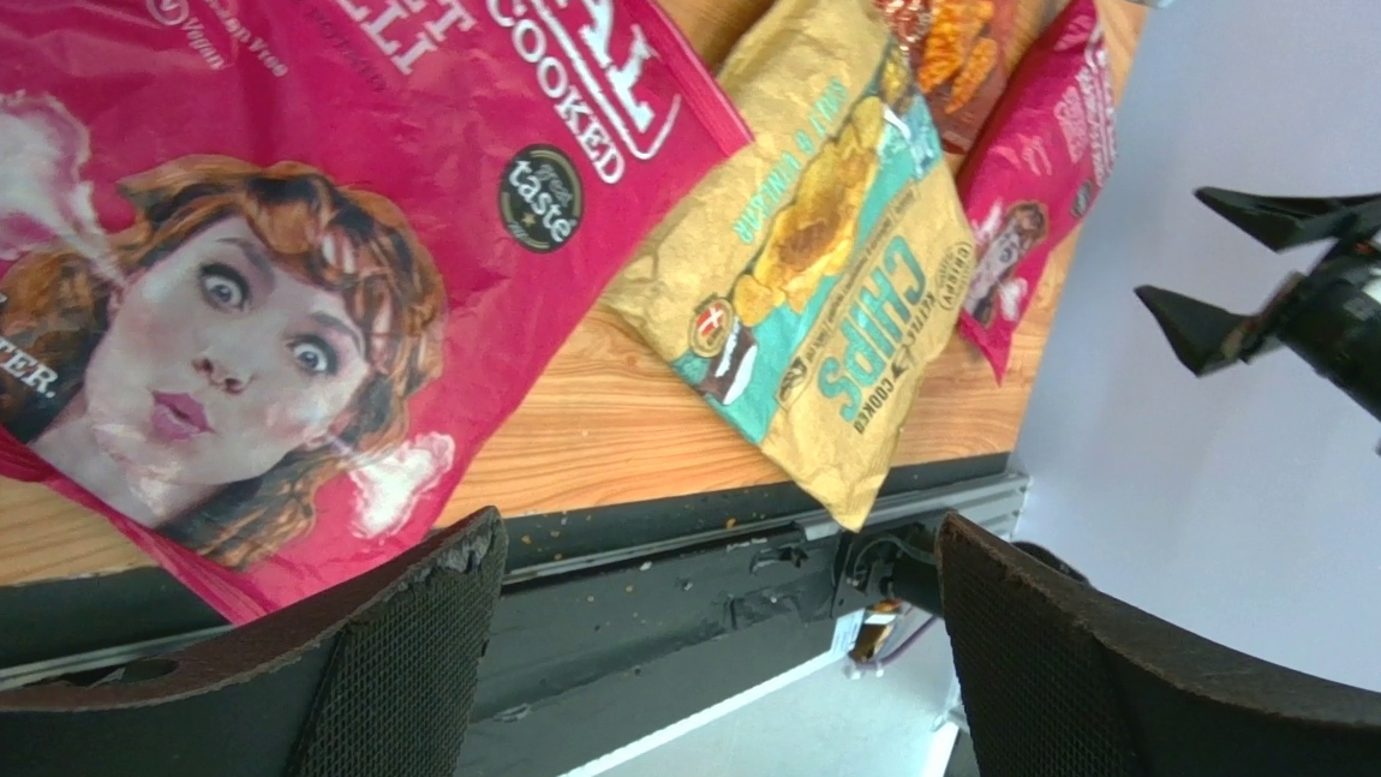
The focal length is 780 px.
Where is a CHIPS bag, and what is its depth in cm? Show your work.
Location: (793, 281)
Opposite edges: (728, 419), (909, 71)
Size in the image = sqrt((909 - 728)**2 + (419 - 71)**2) = 392 px
True size ~ 20.4 cm
Depth = focal length * true size / size in the image = 780 * 20.4 / 392 = 40.6 cm
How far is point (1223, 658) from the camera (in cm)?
8.2
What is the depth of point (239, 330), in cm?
20.0
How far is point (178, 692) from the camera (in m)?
0.063
